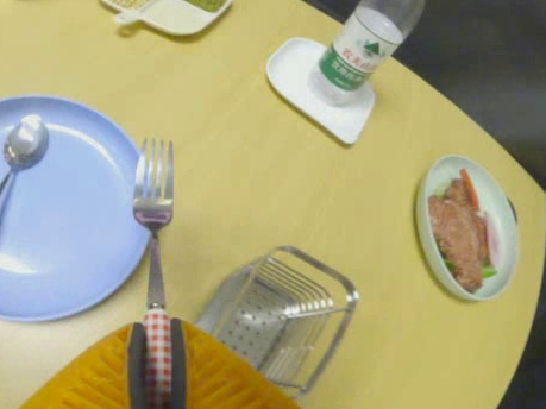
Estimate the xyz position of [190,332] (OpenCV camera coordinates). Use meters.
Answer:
(-0.028, 0.055, 0.135)

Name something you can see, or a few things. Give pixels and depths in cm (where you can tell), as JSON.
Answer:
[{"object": "fork", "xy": [154, 207], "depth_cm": 20.5}, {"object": "water bottle", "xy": [375, 29]}, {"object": "blue plate", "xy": [95, 231], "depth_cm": 29.3}, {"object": "wire cutlery holder", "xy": [280, 314]}]

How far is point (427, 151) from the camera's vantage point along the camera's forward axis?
0.512m

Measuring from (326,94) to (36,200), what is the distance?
351 mm

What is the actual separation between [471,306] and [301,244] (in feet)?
0.864

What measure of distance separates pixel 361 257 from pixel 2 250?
1.101ft

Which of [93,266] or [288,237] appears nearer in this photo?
[93,266]

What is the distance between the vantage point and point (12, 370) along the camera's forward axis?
0.745 feet

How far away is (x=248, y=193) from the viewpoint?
14.76 inches

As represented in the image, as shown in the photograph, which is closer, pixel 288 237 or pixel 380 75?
pixel 288 237

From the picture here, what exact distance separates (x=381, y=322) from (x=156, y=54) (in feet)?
1.371

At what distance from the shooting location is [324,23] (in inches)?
22.12

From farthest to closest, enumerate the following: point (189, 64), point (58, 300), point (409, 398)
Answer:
point (189, 64) → point (409, 398) → point (58, 300)

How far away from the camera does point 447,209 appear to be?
16.97 inches

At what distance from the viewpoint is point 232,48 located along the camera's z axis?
455 millimetres

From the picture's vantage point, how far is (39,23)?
361 mm

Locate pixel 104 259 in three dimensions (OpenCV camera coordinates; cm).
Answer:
(-12.9, 5.2, 28.1)

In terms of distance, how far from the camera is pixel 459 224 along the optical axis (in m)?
0.421
